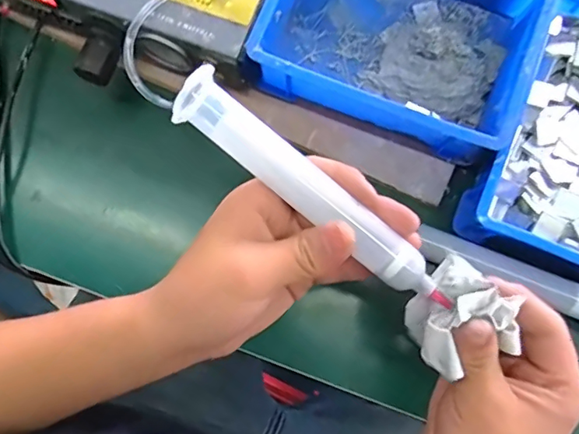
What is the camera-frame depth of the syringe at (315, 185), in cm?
28.7
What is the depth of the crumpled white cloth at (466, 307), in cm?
28.7
